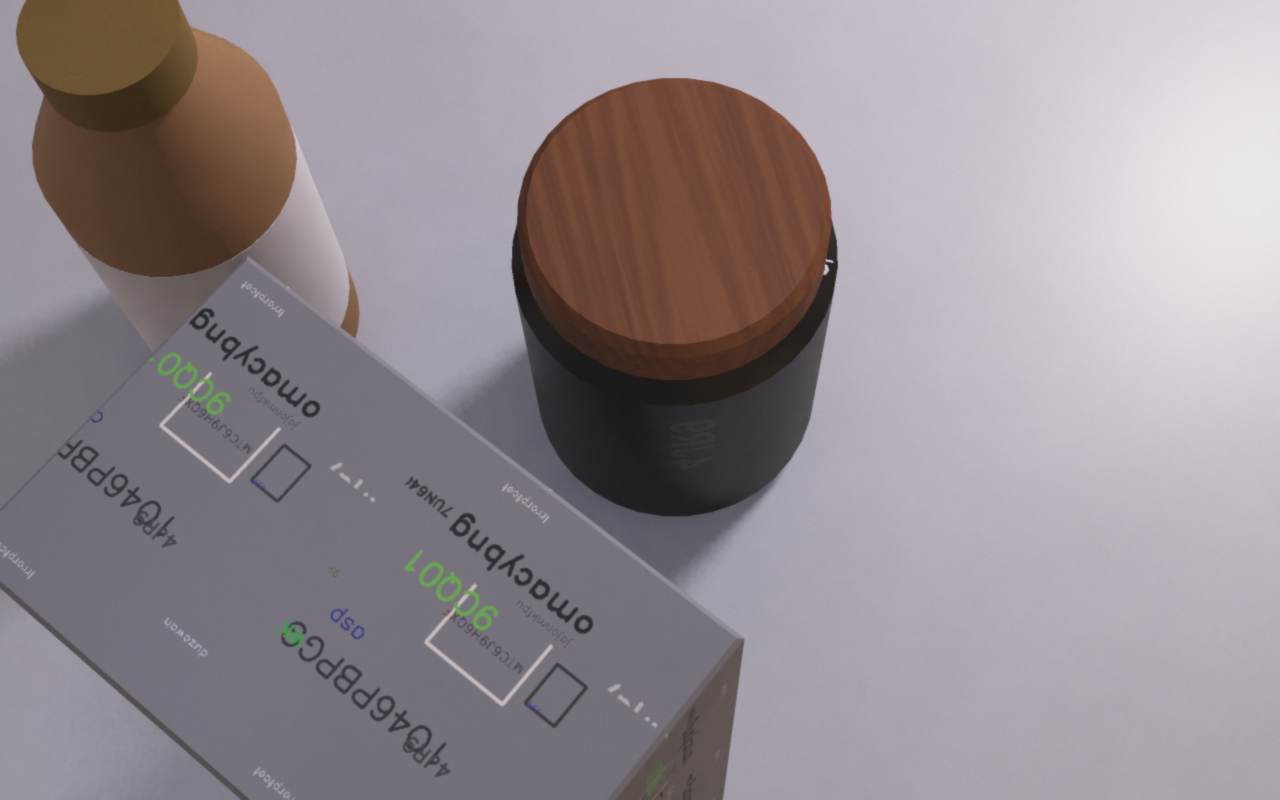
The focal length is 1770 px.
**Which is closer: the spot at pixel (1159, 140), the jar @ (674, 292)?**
The jar @ (674, 292).

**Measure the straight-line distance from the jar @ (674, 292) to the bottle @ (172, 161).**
10.0 cm.

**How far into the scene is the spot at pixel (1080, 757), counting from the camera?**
40.0 cm.

